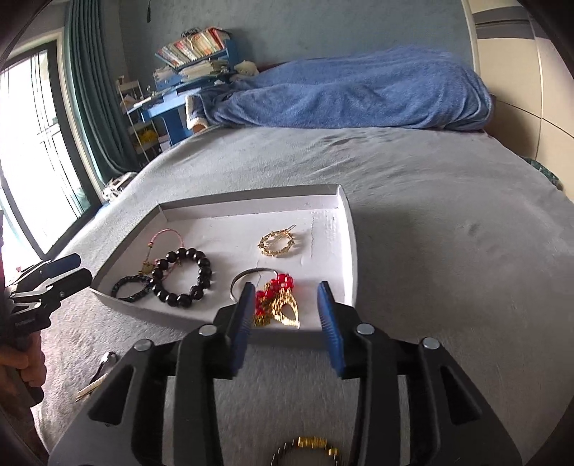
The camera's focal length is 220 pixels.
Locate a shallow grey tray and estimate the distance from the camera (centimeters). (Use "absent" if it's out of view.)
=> (353, 251), 17.5 centimetres
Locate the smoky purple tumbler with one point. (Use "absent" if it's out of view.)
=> absent
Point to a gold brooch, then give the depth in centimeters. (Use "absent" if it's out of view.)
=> (277, 243), 24.8 centimetres
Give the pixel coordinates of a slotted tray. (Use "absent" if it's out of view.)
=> absent
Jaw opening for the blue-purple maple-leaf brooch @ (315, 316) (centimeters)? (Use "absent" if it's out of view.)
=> absent
